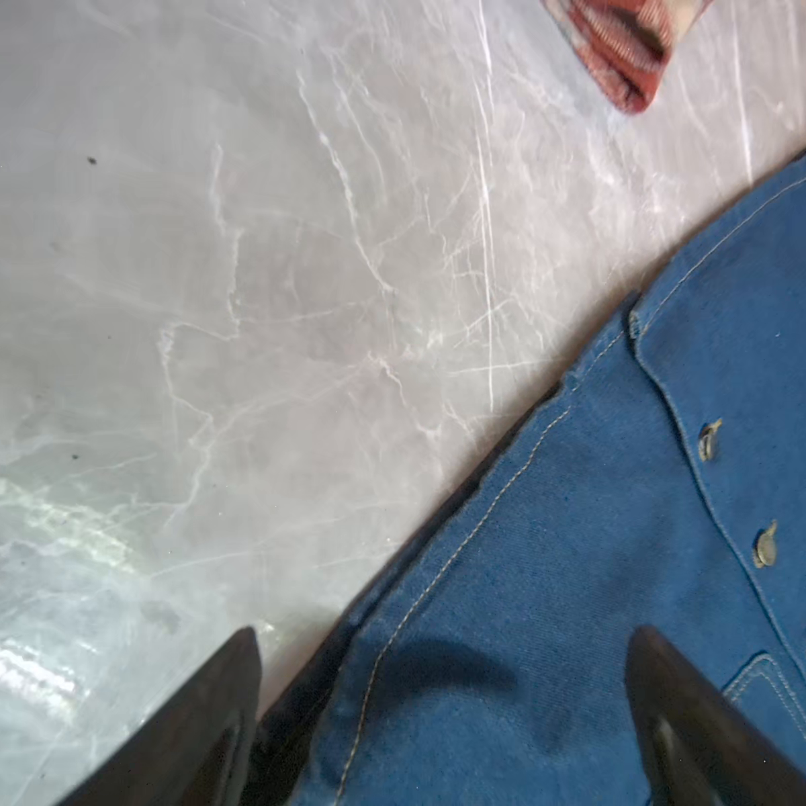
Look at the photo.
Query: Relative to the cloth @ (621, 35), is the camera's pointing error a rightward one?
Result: no
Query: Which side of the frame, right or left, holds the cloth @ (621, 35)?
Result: right
